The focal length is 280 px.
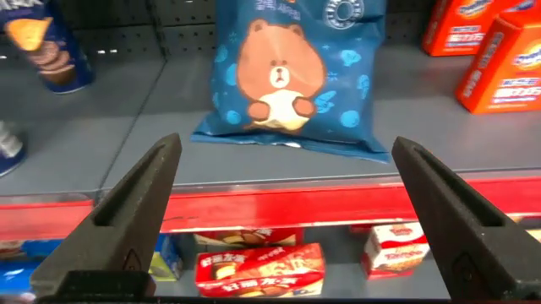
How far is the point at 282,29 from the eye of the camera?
22.3 cm

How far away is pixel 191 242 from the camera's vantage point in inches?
23.51

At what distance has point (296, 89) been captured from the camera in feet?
0.756

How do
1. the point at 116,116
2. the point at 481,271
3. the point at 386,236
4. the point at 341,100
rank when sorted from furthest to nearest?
the point at 386,236, the point at 116,116, the point at 341,100, the point at 481,271

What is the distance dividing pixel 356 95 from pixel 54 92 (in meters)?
0.390

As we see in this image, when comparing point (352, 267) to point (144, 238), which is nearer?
point (144, 238)

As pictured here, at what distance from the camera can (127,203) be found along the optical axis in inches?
3.27

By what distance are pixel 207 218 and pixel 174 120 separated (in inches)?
5.01

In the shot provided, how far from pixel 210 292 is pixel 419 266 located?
1.342 feet

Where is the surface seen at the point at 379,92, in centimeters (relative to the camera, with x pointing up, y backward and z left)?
(7.0, -34.2, -13.4)

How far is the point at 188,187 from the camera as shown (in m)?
0.246

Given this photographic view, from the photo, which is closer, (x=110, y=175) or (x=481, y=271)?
(x=481, y=271)

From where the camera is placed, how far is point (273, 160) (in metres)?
0.264

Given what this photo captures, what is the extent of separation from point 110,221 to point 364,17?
0.250 meters

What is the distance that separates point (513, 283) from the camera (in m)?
0.063

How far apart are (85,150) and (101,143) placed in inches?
0.64

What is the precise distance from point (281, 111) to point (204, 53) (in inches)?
9.79

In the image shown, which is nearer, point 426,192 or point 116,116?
point 426,192

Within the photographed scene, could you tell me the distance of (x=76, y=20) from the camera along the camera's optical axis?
0.392 metres

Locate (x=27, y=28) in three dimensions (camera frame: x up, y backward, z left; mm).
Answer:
(137, -314, 273)

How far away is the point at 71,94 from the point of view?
0.375 meters

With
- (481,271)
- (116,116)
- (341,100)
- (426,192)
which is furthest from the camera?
(116,116)

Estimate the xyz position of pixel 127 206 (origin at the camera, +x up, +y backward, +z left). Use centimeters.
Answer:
(-1.7, -8.2, 4.2)
